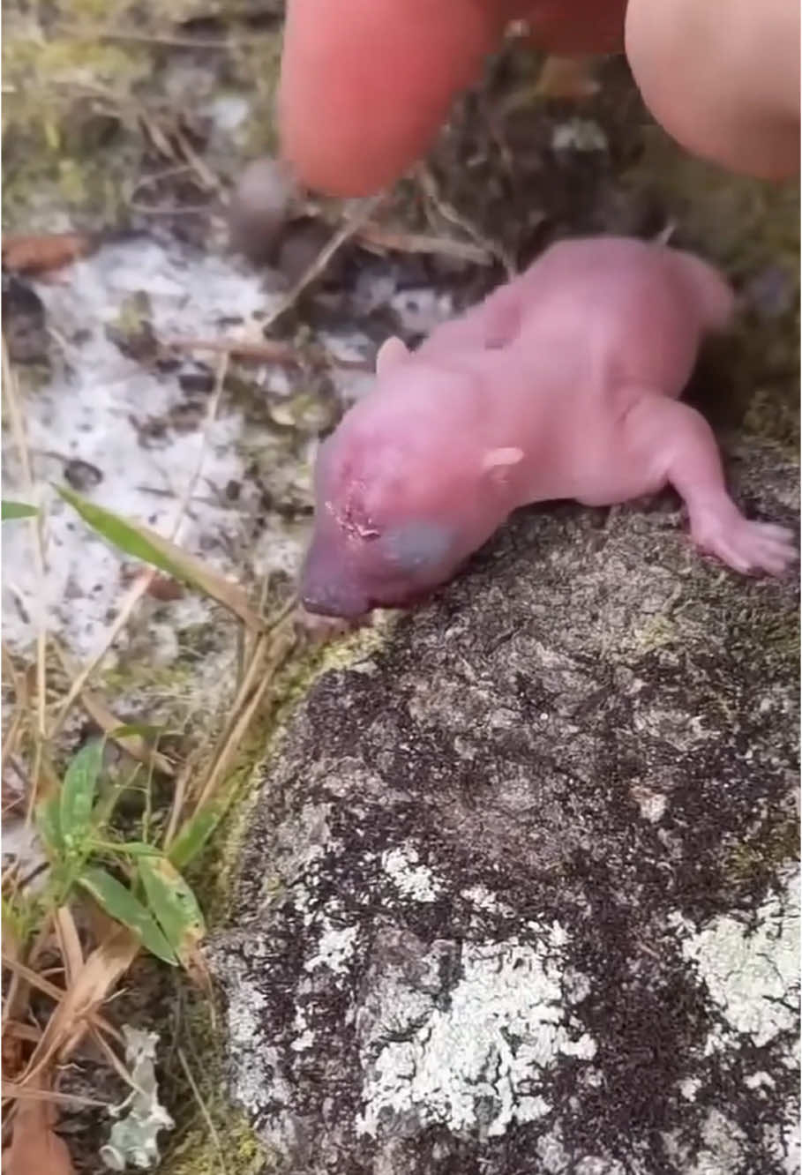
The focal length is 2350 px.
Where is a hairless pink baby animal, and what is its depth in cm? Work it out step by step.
Location: (529, 424)
Endpoints: (303, 565), (730, 311)
Span in pixels = sqrt((730 - 303)**2 + (565 - 311)**2) = 497 px
Actual span ~ 4.2 cm
Depth = focal length * actual span / span in pixels = 2350 * 4.2 / 497 = 19.9 cm
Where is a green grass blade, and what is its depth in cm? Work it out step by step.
Location: (161, 556)
Endpoints: (56, 488), (262, 624)
Span in pixels = sqrt((262 - 56)**2 + (624 - 488)**2) = 247 px
Actual span ~ 2.1 cm
Depth = focal length * actual span / span in pixels = 2350 * 2.1 / 247 = 20.0 cm
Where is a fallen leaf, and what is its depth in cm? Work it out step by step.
Location: (84, 999)
Endpoints: (20, 1173), (128, 931)
Span in pixels = sqrt((128 - 20)**2 + (1173 - 931)**2) = 265 px
Actual span ~ 2.1 cm
Depth = focal length * actual span / span in pixels = 2350 * 2.1 / 265 = 18.6 cm
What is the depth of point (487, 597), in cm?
18.9
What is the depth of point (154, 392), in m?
0.229
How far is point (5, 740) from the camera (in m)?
0.203
